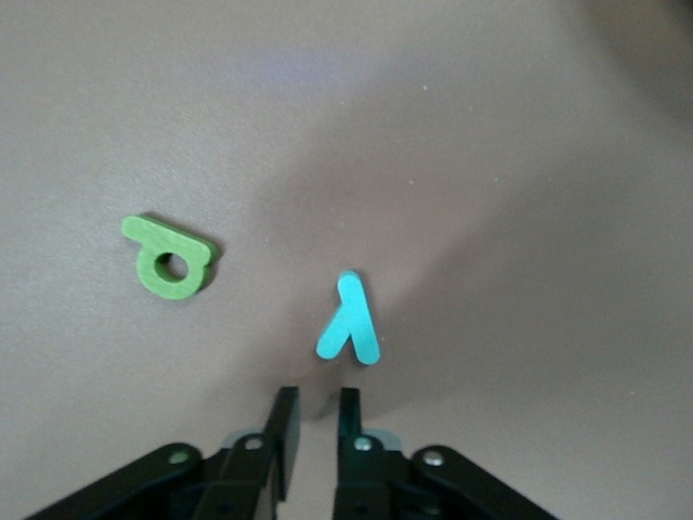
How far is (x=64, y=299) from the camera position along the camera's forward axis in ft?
0.513

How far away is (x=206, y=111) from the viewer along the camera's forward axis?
147mm

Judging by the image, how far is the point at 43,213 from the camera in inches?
5.95

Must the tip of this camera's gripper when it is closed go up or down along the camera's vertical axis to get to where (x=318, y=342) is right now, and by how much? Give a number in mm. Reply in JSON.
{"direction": "up", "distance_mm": 29}

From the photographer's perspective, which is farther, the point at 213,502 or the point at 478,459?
the point at 478,459

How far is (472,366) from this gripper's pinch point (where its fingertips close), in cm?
6.2

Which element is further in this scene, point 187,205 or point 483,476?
point 187,205

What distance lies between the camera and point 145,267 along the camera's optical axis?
0.483ft

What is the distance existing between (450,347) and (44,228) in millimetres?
158

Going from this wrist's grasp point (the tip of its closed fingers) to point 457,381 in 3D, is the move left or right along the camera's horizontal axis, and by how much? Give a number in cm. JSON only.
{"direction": "right", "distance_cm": 5.4}

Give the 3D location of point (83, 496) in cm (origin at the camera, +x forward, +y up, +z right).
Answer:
(9.6, -5.4, -6.1)

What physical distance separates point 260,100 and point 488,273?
10.5 cm

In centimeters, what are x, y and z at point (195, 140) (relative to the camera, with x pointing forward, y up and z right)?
(14.8, 4.3, -5.5)

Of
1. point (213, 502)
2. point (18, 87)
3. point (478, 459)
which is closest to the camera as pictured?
point (213, 502)

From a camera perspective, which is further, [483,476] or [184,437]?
[184,437]

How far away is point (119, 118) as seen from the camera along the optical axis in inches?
5.76

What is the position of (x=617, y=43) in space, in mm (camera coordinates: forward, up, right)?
(145, 76, 94)

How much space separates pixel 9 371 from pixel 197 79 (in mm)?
133

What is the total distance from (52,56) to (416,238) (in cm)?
14.2

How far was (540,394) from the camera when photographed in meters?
0.168

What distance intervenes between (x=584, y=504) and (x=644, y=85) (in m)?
0.169

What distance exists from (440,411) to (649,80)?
0.144 metres

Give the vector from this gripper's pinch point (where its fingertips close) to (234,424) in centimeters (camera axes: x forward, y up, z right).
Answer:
(0.2, -0.5, -3.5)

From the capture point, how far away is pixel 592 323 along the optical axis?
6.43 inches

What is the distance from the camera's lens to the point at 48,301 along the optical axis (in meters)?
0.156

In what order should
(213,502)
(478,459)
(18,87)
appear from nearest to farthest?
1. (213,502)
2. (18,87)
3. (478,459)

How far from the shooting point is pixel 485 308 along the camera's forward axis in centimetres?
16.1
